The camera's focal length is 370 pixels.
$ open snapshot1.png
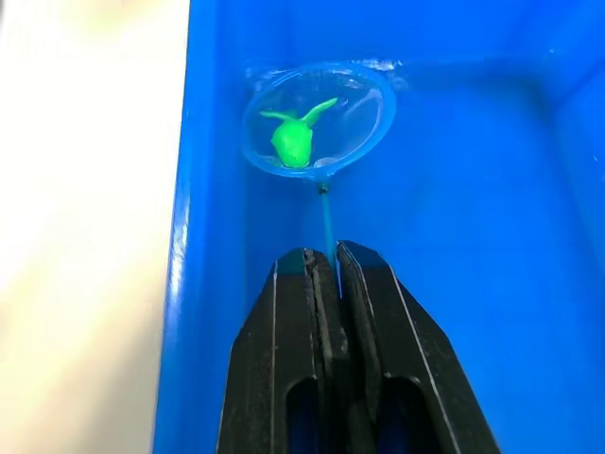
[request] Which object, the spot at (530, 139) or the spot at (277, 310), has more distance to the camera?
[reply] the spot at (530, 139)
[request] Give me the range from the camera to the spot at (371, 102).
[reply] 171 millimeters
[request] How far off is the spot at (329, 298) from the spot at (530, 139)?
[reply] 189 millimeters
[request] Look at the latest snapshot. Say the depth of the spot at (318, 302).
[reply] 70 millimeters
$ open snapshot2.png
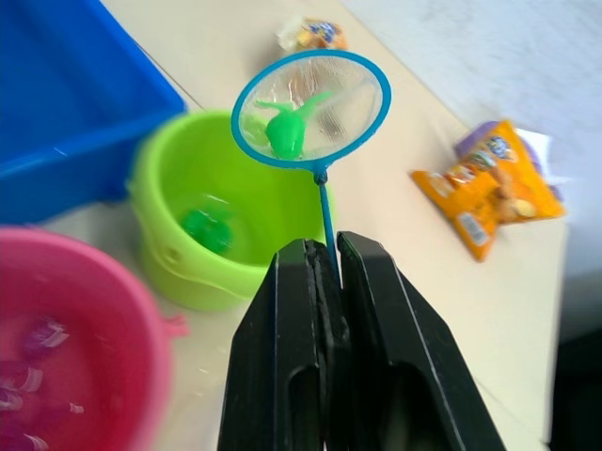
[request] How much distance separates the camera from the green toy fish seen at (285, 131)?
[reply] 172 millimeters
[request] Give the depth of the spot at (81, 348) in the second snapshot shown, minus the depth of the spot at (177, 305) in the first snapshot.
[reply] 102 millimeters
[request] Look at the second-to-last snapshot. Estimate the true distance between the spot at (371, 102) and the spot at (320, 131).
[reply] 27 millimeters
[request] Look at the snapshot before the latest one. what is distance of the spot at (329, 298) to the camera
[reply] 71 millimeters
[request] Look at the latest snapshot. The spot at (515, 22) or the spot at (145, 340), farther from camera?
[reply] the spot at (515, 22)
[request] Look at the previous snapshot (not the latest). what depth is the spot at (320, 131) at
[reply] 178 millimeters
